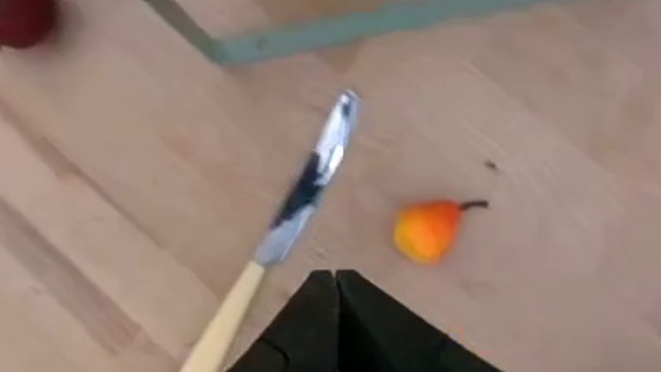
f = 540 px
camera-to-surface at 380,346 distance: 7 cm
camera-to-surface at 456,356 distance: 7 cm
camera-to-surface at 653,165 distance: 28 cm
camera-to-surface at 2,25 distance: 28 cm
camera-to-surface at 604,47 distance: 29 cm
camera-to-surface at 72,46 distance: 31 cm
